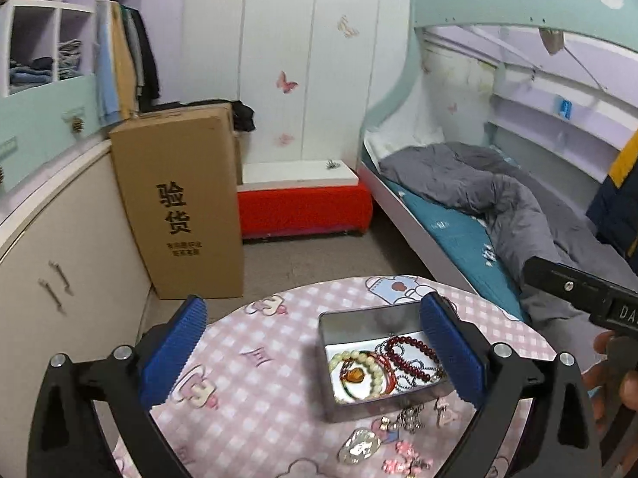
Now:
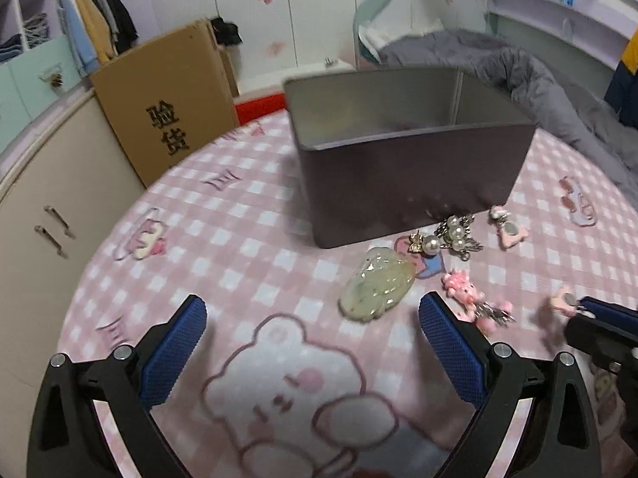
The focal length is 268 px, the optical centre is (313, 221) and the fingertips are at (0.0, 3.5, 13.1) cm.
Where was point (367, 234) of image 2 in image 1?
[356, 416]
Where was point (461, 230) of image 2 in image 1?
[413, 418]
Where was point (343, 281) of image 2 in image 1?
[340, 444]
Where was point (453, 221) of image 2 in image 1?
[410, 412]
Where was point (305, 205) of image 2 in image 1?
[319, 393]
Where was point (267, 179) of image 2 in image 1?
[292, 366]
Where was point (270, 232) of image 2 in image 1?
[297, 410]
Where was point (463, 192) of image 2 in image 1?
[422, 391]
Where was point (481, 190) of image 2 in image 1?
[435, 389]
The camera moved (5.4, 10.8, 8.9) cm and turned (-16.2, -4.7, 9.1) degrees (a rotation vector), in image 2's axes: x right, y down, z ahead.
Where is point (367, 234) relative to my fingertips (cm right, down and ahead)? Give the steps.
In image 1: (356, 416)
Lens distortion: too large to triangulate
Estimated depth ~ 14.9 cm
Right of the camera = (x - centre x) * depth / focal length = (367 - 313) * 14.9 / 268 = 3.0 cm
Down from the camera = (y - centre y) * depth / focal length = (234 - 221) * 14.9 / 268 = 0.7 cm
From the fingertips = (right, down, depth) - fingertips = (3.0, 0.7, 14.9) - (0.0, 3.5, 13.1) = (3.0, -2.8, 1.8) cm
Between the fingers? no
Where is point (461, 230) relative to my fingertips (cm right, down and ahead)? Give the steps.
In image 1: (413, 418)
Lens distortion: too large to triangulate
Estimated depth ~ 13.9 cm
Right of the camera ~ 8.7 cm
Down from the camera ~ 0.6 cm
From the fingertips = (right, down, depth) - fingertips = (8.7, 0.6, 13.9) - (0.0, 3.5, 13.1) = (8.7, -2.9, 0.8) cm
Between the fingers? no
